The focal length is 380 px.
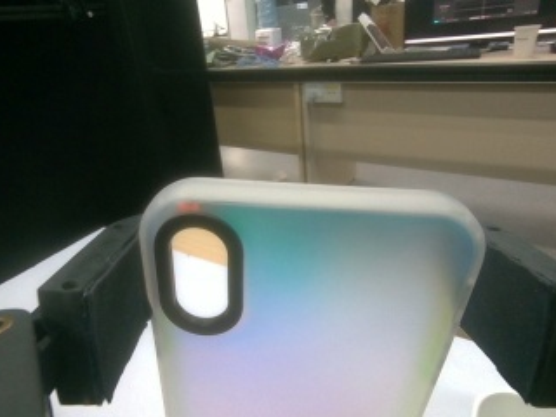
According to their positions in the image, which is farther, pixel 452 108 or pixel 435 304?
pixel 452 108

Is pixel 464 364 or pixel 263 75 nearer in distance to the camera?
pixel 464 364

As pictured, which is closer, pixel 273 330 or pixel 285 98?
pixel 273 330

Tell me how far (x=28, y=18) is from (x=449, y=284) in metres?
1.394

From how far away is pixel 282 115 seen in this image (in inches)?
71.50

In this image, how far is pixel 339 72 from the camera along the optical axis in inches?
42.27

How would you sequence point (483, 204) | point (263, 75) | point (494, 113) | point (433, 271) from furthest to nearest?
point (483, 204), point (494, 113), point (263, 75), point (433, 271)

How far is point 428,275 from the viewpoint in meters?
0.077

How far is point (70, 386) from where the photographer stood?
2.75 inches

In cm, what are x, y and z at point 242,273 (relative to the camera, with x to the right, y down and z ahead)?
(-0.7, 1.3, 7.7)

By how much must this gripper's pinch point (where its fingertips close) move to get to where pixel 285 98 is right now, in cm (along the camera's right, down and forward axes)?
(3.0, -52.1, 165.0)

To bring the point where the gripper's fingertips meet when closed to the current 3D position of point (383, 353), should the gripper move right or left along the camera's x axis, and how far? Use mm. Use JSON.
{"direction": "right", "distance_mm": 19}

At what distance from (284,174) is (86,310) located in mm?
2479

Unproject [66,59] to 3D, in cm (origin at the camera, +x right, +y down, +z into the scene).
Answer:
(-69.7, -49.0, 121.6)

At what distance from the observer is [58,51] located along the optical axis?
1186mm

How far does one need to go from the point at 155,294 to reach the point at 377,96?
5.310ft

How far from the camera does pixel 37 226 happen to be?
1.190 m

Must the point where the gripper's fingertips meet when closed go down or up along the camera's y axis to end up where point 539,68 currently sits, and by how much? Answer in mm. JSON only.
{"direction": "up", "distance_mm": 377}

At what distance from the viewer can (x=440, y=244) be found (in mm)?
74

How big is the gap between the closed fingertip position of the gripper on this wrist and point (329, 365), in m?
0.039

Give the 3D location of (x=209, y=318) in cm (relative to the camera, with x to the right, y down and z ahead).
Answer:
(-1.5, 2.4, 8.2)

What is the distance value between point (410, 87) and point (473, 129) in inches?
11.20

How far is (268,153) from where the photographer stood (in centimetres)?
292.6

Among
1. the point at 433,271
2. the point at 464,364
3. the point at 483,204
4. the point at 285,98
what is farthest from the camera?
the point at 483,204

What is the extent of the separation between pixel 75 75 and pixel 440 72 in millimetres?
1139

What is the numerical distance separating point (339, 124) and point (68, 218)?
3.812 ft

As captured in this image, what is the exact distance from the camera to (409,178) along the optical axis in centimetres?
241.1
